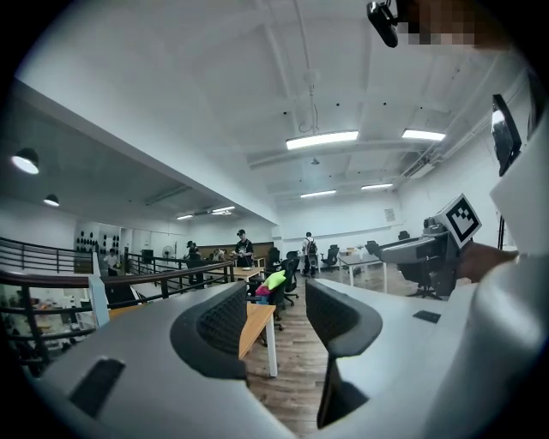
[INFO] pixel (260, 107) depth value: 1.95 meters
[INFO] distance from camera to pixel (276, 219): 5.51 meters
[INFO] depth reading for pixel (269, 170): 3.82 meters
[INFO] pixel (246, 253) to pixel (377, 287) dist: 3.24 meters
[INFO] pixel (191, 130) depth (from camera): 1.48 meters
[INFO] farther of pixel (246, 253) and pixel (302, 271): pixel (302, 271)
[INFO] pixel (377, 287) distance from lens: 2.34 meters
